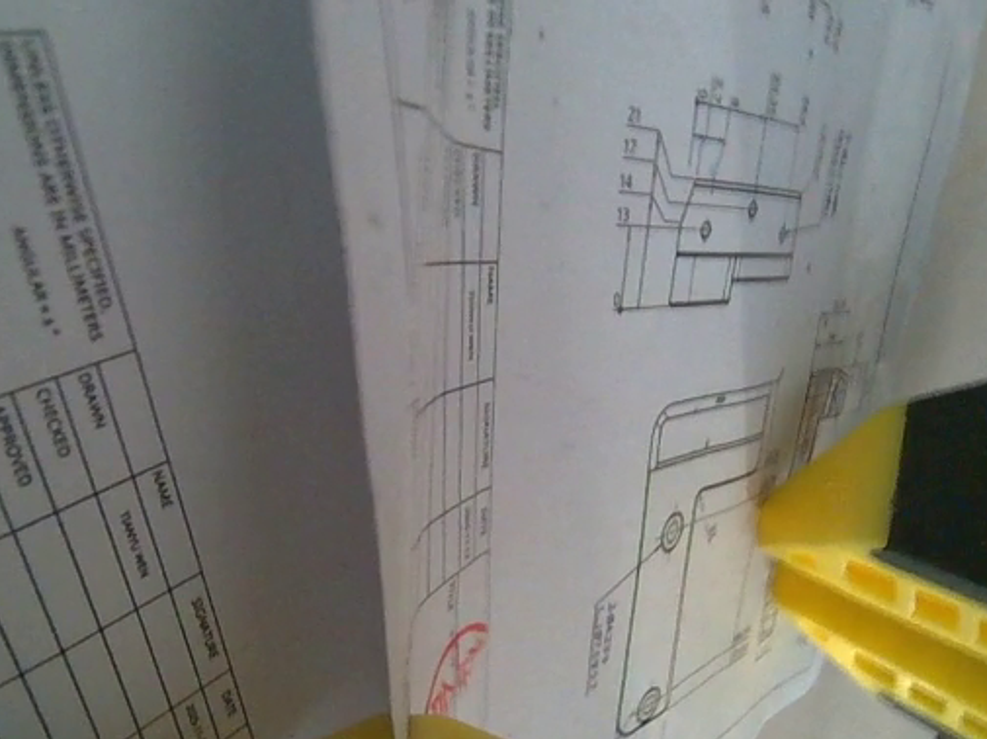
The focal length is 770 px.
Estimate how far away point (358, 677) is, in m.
0.108
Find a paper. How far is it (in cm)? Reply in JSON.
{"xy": [661, 210], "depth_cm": 12.7}
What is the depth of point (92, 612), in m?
0.081
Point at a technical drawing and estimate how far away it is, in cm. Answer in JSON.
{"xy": [710, 225], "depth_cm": 13.8}
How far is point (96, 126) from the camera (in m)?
0.069
